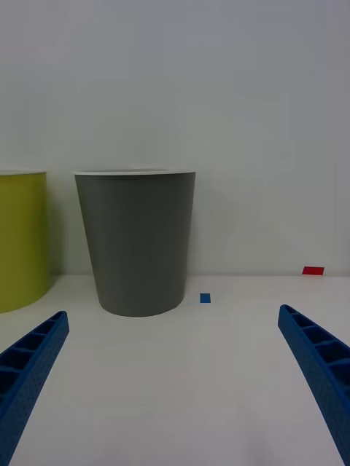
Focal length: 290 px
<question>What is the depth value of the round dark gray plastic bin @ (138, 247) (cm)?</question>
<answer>roughly 41.7cm</answer>
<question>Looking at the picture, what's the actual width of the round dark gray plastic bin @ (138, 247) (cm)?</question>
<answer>roughly 16.2cm</answer>
